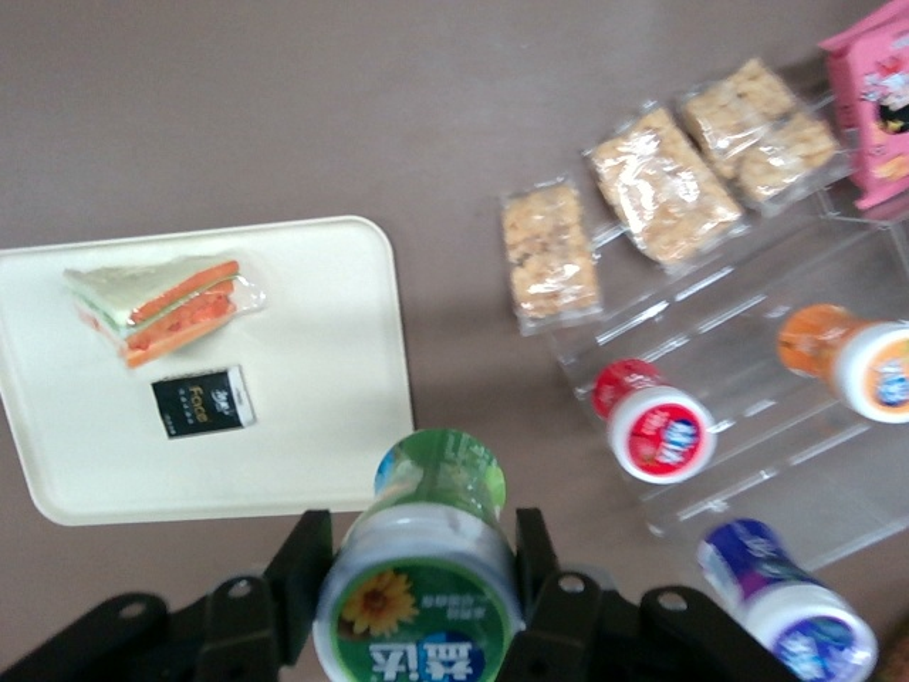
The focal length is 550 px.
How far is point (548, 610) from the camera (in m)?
0.097
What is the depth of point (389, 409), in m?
0.492
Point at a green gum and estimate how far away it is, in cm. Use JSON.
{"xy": [418, 574], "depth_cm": 13.3}
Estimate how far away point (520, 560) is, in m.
0.130
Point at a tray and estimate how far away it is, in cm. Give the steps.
Position in the image: (320, 355)
Edges: (189, 231), (217, 517)
Size in the image = √((217 − 189)² + (517 − 231)²) = 287 px
Physical size ≈ 27.2 cm
Depth = focal length × physical size ÷ size in the image = 550 × 27.2 ÷ 287 = 52.1 cm
